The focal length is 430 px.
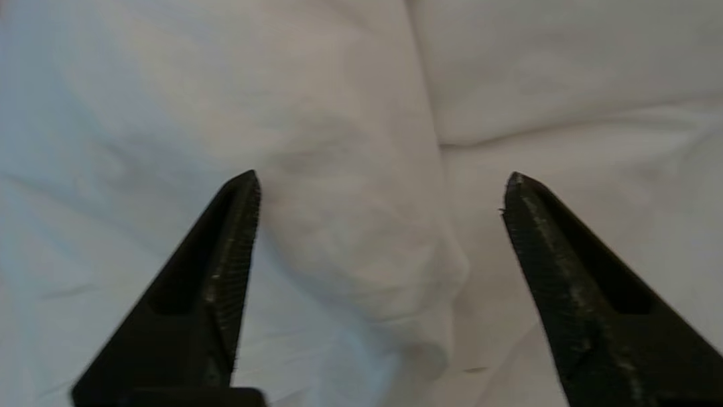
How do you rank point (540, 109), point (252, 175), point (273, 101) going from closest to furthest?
1. point (252, 175)
2. point (273, 101)
3. point (540, 109)

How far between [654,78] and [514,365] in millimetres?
163

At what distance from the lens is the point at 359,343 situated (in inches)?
5.69

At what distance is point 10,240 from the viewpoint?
260 mm

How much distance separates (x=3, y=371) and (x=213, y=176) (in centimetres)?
25.1

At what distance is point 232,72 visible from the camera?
0.159 m

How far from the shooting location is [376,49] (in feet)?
0.577

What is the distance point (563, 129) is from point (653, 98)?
4.0 cm

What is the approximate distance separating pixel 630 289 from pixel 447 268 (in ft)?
0.238

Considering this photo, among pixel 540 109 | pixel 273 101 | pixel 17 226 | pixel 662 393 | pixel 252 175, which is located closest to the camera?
pixel 662 393

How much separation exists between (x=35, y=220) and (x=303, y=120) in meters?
0.197

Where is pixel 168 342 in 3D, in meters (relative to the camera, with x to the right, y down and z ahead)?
(-0.031, 0.022, 0.069)

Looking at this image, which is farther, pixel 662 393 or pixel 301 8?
pixel 301 8

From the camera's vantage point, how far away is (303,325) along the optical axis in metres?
0.187

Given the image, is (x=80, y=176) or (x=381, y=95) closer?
(x=381, y=95)

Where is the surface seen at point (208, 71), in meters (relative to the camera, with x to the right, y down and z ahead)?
(-0.058, -0.050, 0.162)

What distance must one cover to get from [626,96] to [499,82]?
5.2 centimetres

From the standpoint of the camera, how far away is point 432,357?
0.144 meters

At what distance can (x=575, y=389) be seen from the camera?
0.271 ft

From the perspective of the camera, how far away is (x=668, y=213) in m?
0.233

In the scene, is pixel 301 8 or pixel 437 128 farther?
pixel 437 128

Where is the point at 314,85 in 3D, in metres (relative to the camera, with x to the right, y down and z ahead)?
(-0.017, -0.042, 0.154)

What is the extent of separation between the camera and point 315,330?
184 mm
